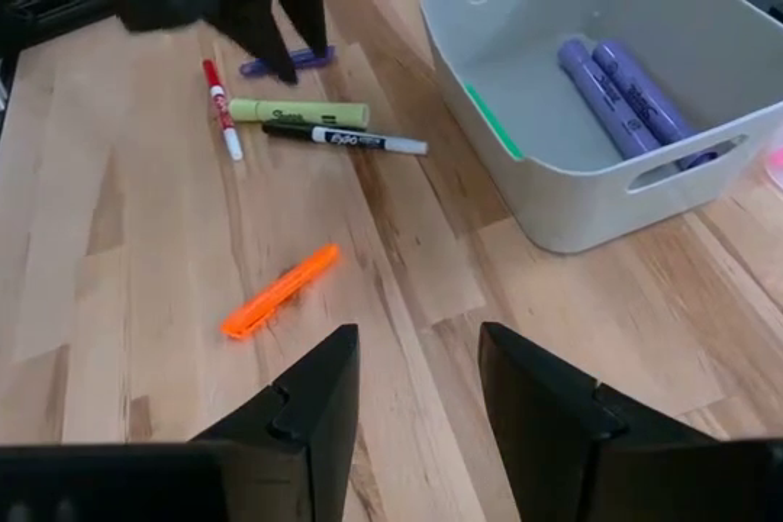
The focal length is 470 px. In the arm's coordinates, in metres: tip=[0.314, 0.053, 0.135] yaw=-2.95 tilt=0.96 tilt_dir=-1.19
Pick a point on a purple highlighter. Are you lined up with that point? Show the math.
Purple highlighter: at (630, 135)
Spot straight below the gripper: (478, 457)
Offset right in the image ~ 0.113 m
Offset up in the image ~ 0.174 m
Image right, in the arm's axes = (cos(yaw), sin(yaw)) = (cos(-2.95), sin(-2.95)) = (-0.982, -0.190)
Image up, in the arm's axes = (-sin(yaw), cos(yaw)) = (0.190, -0.982)
Move = offset right * image right + offset up * image up = 0.113 * (-0.982, -0.190) + 0.174 * (0.190, -0.982) = (-0.078, -0.192) m
Target = tip + move = (0.314, 0.053) + (-0.078, -0.192) = (0.236, -0.139) m
Length of the move = sqrt((-0.078)**2 + (-0.192)**2) = 0.207 m
Lined up (within 0.02 m)? 0.207 >= 0.02, so no
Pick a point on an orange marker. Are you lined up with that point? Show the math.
Orange marker: at (257, 311)
Spot straight below the gripper: (478, 457)
Offset right in the image ~ -0.122 m
Offset up in the image ~ 0.086 m
Image right, in the arm's axes = (cos(yaw), sin(yaw)) = (cos(-2.95), sin(-2.95)) = (-0.982, -0.190)
Image up, in the arm's axes = (-sin(yaw), cos(yaw)) = (0.190, -0.982)
Move = offset right * image right + offset up * image up = -0.122 * (-0.982, -0.190) + 0.086 * (0.190, -0.982) = (0.136, -0.061) m
Target = tip + move = (0.314, 0.053) + (0.136, -0.061) = (0.450, -0.008) m
Length of the move = sqrt(0.136**2 + (-0.061)**2) = 0.149 m
Lined up (within 0.02 m)? 0.149 >= 0.02, so no
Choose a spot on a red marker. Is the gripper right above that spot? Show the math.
Red marker: at (218, 93)
Spot straight below the gripper: (478, 457)
Offset right in the image ~ -0.185 m
Offset up in the image ~ 0.298 m
Image right, in the arm's axes = (cos(yaw), sin(yaw)) = (cos(-2.95), sin(-2.95)) = (-0.982, -0.190)
Image up, in the arm's axes = (-sin(yaw), cos(yaw)) = (0.190, -0.982)
Move = offset right * image right + offset up * image up = -0.185 * (-0.982, -0.190) + 0.298 * (0.190, -0.982) = (0.238, -0.257) m
Target = tip + move = (0.314, 0.053) + (0.238, -0.257) = (0.552, -0.204) m
Length of the move = sqrt(0.238**2 + (-0.257)**2) = 0.350 m
Lined up (within 0.02 m)? 0.350 >= 0.02, so no
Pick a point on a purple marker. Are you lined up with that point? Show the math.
Purple marker: at (647, 99)
Spot straight below the gripper: (478, 457)
Offset right in the image ~ 0.130 m
Offset up in the image ~ 0.200 m
Image right, in the arm's axes = (cos(yaw), sin(yaw)) = (cos(-2.95), sin(-2.95)) = (-0.982, -0.190)
Image up, in the arm's axes = (-sin(yaw), cos(yaw)) = (0.190, -0.982)
Move = offset right * image right + offset up * image up = 0.130 * (-0.982, -0.190) + 0.200 * (0.190, -0.982) = (-0.090, -0.221) m
Target = tip + move = (0.314, 0.053) + (-0.090, -0.221) = (0.224, -0.168) m
Length of the move = sqrt((-0.090)**2 + (-0.221)**2) = 0.239 m
Lined up (within 0.02 m)? 0.239 >= 0.02, so no
